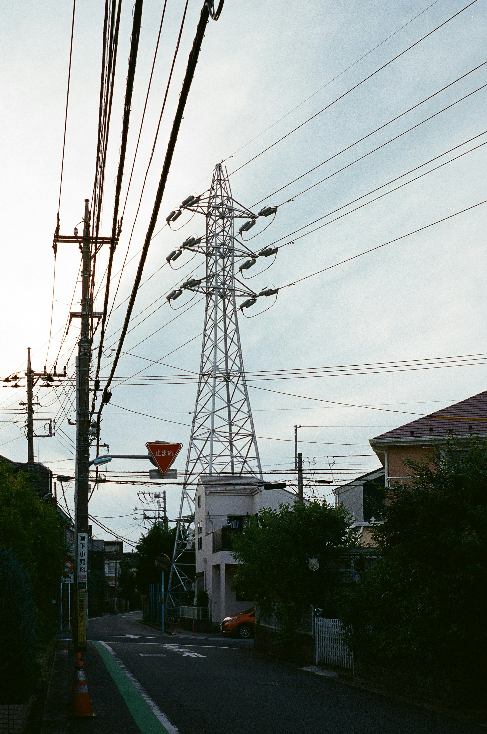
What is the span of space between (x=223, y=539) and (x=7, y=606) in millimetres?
32061

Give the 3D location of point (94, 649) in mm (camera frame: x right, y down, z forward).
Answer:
(-4902, 9282, 24125)

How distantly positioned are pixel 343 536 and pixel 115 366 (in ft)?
30.0

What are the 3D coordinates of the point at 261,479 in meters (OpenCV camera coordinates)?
(1.03, 6.32, 41.12)

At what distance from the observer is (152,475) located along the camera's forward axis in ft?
63.4

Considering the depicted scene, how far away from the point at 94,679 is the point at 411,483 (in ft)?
34.9

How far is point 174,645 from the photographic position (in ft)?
91.0

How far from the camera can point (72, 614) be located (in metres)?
21.3

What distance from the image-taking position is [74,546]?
2191cm

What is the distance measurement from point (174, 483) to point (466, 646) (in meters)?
22.4

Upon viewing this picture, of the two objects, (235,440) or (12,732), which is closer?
(12,732)

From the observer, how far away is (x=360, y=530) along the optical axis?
30969 mm

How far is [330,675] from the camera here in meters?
17.1

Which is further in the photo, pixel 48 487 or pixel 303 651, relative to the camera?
pixel 48 487

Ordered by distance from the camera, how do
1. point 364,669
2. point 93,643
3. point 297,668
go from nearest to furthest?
point 364,669 → point 297,668 → point 93,643

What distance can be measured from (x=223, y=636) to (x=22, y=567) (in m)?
25.8

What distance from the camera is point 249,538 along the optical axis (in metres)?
24.6

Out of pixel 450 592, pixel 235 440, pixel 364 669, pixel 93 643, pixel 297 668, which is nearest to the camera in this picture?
pixel 450 592

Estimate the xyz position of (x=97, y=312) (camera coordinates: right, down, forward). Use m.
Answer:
(-3.90, -1.45, 19.66)

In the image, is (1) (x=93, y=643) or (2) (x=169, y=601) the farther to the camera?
(2) (x=169, y=601)

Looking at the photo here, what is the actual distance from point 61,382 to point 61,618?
19.7 m

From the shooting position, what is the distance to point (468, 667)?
11.4m

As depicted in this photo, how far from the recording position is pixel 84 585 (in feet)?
58.5
